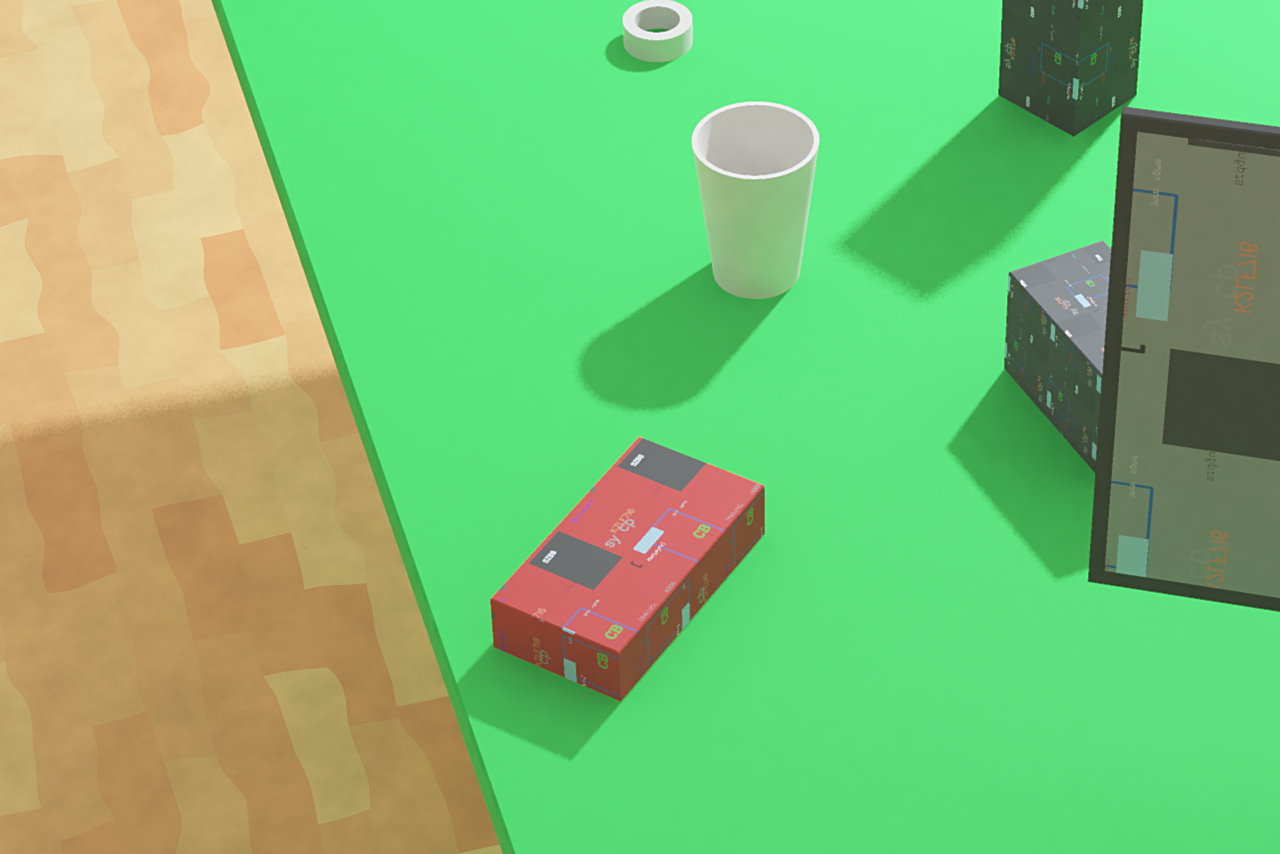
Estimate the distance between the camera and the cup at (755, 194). 236 centimeters
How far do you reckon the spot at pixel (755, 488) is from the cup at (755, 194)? 22 centimeters
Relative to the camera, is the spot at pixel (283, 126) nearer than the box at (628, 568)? no
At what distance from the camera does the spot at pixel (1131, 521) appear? 204 centimeters
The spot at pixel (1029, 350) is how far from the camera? 233 centimeters
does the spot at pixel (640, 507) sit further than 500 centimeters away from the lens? no
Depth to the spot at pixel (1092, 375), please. 225 centimeters
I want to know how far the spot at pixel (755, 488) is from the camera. 223 centimeters
